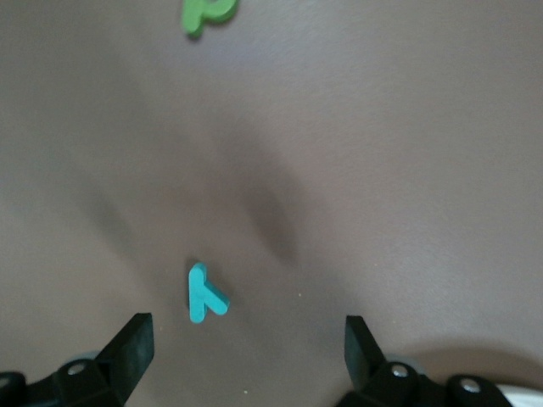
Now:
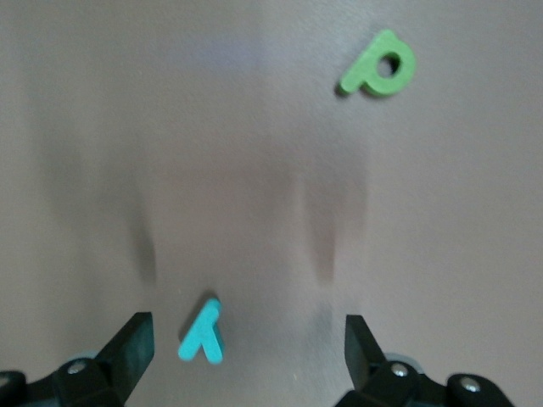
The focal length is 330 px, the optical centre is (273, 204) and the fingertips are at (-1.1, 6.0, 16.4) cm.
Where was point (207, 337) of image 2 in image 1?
[205, 295]
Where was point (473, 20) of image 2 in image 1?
out of view
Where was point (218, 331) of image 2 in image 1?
[213, 286]
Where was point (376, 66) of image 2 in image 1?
out of view
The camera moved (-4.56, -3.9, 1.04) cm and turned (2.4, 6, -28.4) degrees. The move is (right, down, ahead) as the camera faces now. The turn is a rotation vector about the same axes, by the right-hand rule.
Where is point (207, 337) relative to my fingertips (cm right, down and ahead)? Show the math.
Same point in image 1: (205, 295)
Lens distortion: small
Corrected for the turn = (205, 295) rotated by (-2.4, -6, 28.4) degrees = (128, 259)
Disparity in x = 128 − 207 = -79 px
Pixels from centre = 128 − 273 = -145 px
Depth = (focal length × move right − pixels from centre × move ahead) / disparity = (330 × (-4.56) − (-145) × 1.04) / (-79) = (-1504.8 − (-150.8)) / (-79) = -1354 / (-79) = 17.1 cm
Right of the camera = (x − centre x) × depth / focal length = (207 − 273) × 17.1 / 330 = -3.4 cm
Down from the camera = (y − centre y) × depth / focal length = (337 − 204) × 17.1 / 330 = 6.9 cm
From the fingertips = (right, down, depth) − fingertips = (-3.4, 6.9, 17.1) − (-1.1, 6.0, 16.4) = (-2.3, 0.9, 0.7) cm
Between the fingers? maybe
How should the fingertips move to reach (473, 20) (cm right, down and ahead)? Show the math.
Same point in image 1: out of view, so can't triangulate
Depth by eye ≈ 15.1 cm
Right of the camera ≈ 9.3 cm
Down from the camera ≈ -8.6 cm
From the fingertips = (right, down, depth) − fingertips = (9.3, -8.6, 15.1) − (-1.1, 6.0, 16.4) = (10.4, -14.6, -1.3) cm
Between the fingers? no
